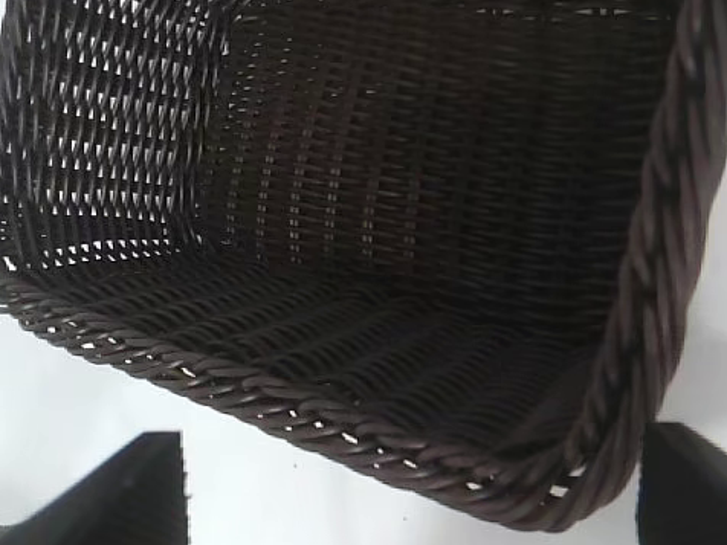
Camera distance of the point at (712, 118)?
[a] 278 millimetres [b] 164 millimetres [c] 473 millimetres
=> b
Camera distance of the point at (649, 368)?
[a] 261 millimetres [b] 108 millimetres [c] 70 millimetres [d] 168 millimetres
=> d
Camera distance of the point at (16, 245)?
[a] 225 millimetres [b] 152 millimetres [c] 489 millimetres [d] 332 millimetres
=> d
Camera distance of the point at (429, 306)?
[a] 303 millimetres [b] 204 millimetres
=> a
Camera distance of the point at (689, 527)?
[a] 152 millimetres [b] 101 millimetres [c] 67 millimetres
=> b
Camera distance of the point at (507, 209)?
[a] 487 millimetres [b] 291 millimetres [c] 814 millimetres
=> b
how far away is the point at (210, 445) from the camera in this shot
[a] 49 millimetres [b] 194 millimetres [c] 97 millimetres [d] 387 millimetres
=> d
Tell me how far it is between the point at (712, 118) and the point at (429, 306).
[a] 81 millimetres [b] 154 millimetres
=> b
